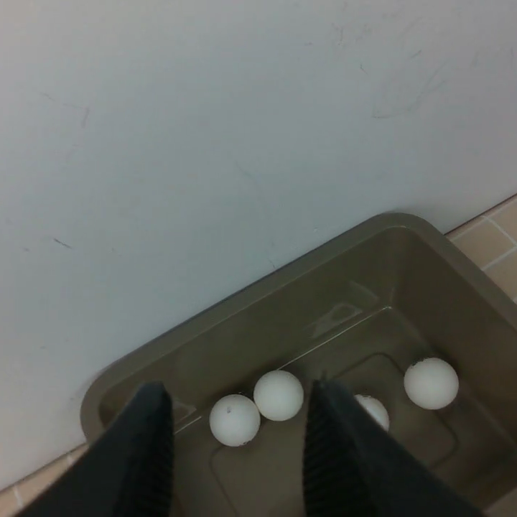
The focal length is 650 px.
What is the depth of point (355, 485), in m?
0.082
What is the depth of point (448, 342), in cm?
53.5
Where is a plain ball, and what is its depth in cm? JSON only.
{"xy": [276, 390], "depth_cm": 51.0}
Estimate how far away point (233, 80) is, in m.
0.354
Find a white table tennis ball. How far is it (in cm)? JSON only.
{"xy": [235, 415], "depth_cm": 50.4}
